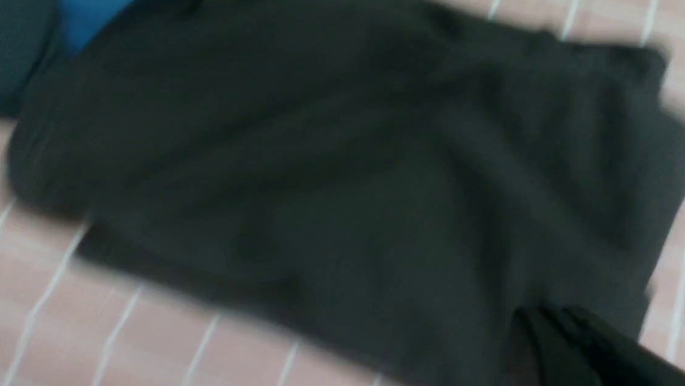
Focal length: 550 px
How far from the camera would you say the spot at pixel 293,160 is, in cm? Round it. 31
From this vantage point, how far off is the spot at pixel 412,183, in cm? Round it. 31
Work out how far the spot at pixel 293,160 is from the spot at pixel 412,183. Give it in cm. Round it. 7
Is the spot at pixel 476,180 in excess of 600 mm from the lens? no
